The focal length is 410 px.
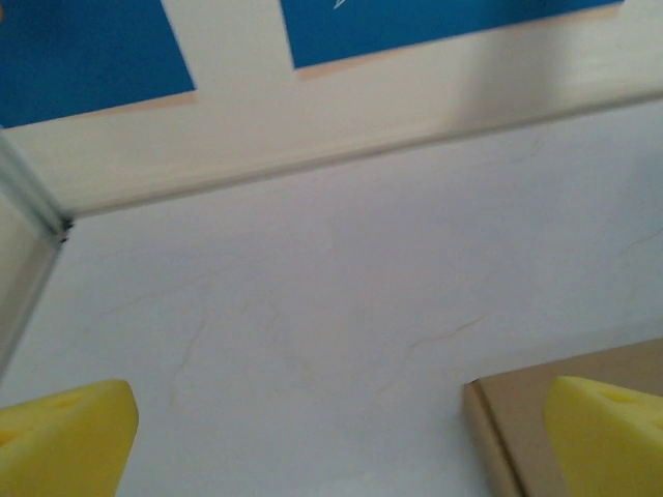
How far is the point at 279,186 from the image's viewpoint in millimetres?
556

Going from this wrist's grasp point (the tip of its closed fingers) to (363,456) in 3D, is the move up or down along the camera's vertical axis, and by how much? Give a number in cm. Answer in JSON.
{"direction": "down", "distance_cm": 12.3}

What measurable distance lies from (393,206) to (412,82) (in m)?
0.17

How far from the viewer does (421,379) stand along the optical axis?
0.34 m

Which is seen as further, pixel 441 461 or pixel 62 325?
pixel 62 325

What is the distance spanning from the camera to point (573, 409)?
8.4 centimetres

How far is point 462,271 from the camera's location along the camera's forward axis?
412 mm

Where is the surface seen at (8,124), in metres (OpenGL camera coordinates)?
(-0.404, 0.154, -0.504)

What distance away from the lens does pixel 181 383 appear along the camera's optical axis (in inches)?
14.65

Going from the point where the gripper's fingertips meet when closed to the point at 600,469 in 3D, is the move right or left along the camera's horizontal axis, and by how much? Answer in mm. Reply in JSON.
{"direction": "right", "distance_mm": 49}

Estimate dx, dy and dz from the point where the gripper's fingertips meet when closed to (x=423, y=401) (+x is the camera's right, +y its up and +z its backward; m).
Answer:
(0.072, -0.089, -0.235)

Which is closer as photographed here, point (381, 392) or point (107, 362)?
point (381, 392)

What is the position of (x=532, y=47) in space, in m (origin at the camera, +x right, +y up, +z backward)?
(0.259, 0.259, -0.520)

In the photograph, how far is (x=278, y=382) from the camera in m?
0.36

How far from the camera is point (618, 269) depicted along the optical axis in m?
0.39

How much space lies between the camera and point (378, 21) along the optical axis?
475 millimetres

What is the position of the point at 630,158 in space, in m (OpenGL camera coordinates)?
(0.363, 0.108, -0.491)

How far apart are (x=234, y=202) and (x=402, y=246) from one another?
0.24 meters

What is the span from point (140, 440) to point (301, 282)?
0.20 m

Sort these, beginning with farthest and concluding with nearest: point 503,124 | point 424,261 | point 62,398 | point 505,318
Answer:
point 503,124 > point 424,261 > point 505,318 > point 62,398

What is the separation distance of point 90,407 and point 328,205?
44.5cm

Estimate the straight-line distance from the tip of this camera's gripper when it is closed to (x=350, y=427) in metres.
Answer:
0.25

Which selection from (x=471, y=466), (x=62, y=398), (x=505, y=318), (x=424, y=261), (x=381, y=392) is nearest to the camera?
(x=62, y=398)

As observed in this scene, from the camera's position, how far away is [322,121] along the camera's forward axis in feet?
1.82

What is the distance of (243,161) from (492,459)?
473 millimetres

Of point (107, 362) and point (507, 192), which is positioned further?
point (507, 192)

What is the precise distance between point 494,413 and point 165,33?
19.52 inches
